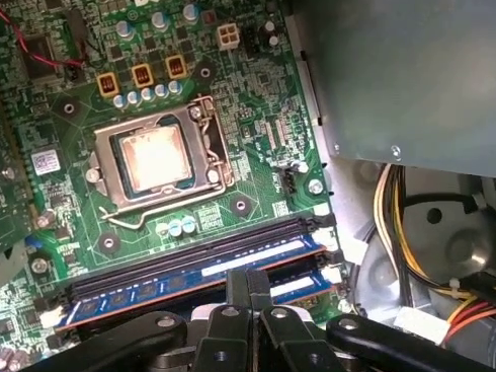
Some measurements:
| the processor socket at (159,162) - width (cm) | 5 |
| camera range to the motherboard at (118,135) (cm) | 21 |
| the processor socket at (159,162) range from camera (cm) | 21 |
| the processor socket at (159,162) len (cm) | 7 |
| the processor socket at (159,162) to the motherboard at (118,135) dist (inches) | 1 |
